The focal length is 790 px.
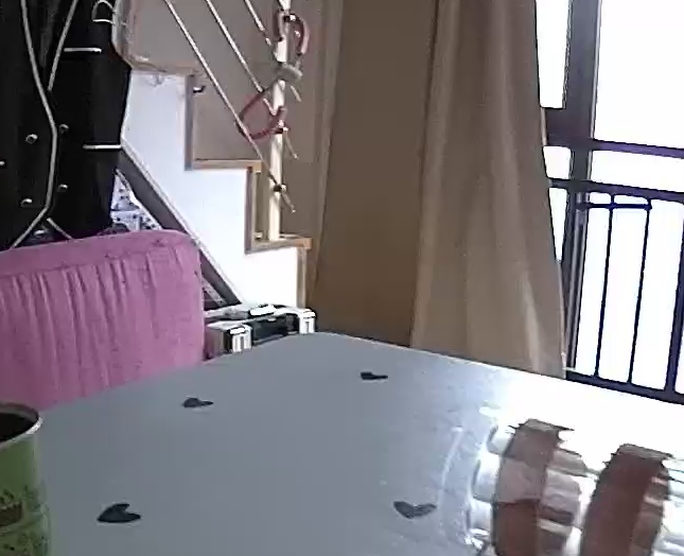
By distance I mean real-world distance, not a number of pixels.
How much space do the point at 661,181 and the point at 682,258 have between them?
264 mm

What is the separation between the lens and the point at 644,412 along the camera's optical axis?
2.054 ft

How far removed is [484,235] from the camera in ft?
8.899

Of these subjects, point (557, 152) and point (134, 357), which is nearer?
point (134, 357)

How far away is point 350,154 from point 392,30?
0.493m

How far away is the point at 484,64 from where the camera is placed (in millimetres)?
2656

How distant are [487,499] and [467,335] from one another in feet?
7.977

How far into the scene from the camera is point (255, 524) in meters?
0.412

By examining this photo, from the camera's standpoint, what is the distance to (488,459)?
1.186 feet

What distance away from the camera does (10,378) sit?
1331mm

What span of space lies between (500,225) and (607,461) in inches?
93.78

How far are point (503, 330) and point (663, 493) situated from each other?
2.412 metres

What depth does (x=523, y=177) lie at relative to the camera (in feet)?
8.622

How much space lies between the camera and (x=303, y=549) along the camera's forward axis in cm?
38.7

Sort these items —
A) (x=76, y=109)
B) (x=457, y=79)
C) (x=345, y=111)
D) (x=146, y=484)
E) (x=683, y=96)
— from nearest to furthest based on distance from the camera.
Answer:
(x=146, y=484) < (x=76, y=109) < (x=683, y=96) < (x=457, y=79) < (x=345, y=111)

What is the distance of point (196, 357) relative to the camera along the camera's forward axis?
1.736m

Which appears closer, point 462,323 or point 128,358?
point 128,358

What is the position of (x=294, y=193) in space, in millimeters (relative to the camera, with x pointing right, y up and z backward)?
(-176, 311, -2902)

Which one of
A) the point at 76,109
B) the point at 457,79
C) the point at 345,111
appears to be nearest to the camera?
the point at 76,109

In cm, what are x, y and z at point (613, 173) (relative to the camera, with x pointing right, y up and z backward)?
(90.2, 37.7, -257.4)

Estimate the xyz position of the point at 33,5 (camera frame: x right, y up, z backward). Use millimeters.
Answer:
(-617, 563, -1442)

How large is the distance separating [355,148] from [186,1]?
120.1cm

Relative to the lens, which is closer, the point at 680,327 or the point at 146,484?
the point at 146,484
